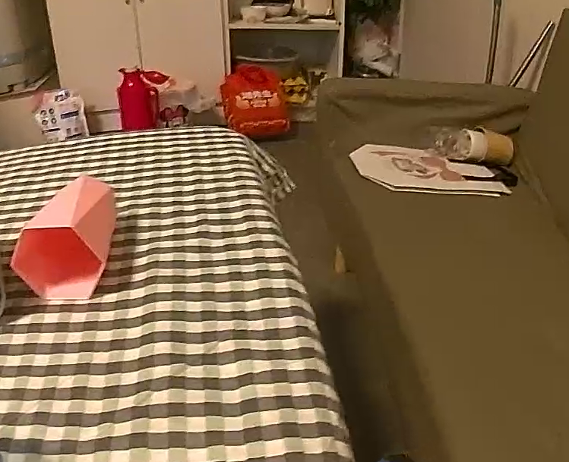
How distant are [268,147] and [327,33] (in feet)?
2.180

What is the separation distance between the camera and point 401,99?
1049 millimetres

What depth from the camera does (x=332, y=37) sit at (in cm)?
200.0

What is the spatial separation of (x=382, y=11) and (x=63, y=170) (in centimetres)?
191.6

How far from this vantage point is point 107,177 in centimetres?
46.3

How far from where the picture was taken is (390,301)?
0.656m

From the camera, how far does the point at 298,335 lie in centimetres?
29.2

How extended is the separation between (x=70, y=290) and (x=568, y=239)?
915mm

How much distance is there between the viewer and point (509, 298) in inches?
26.14

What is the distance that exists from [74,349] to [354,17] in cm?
204.2

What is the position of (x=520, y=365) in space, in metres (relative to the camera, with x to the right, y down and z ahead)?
(0.324, 0.158, 0.552)

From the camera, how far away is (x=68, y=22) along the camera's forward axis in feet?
5.269

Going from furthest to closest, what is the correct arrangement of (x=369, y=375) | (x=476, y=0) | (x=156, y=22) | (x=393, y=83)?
(x=156, y=22)
(x=476, y=0)
(x=393, y=83)
(x=369, y=375)

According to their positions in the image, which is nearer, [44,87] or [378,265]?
[378,265]

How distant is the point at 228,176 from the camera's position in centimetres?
46.4

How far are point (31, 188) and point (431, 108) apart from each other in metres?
0.910

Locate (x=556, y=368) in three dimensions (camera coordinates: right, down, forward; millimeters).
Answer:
(386, 162, 550)

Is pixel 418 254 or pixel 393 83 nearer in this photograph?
pixel 418 254

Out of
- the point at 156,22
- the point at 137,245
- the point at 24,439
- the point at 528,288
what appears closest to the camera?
the point at 24,439

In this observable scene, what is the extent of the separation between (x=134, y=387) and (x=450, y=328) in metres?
0.476

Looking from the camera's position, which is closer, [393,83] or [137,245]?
[137,245]

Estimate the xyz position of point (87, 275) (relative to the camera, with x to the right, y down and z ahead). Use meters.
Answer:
(-0.139, 0.030, 0.310)

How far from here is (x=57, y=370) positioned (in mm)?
252
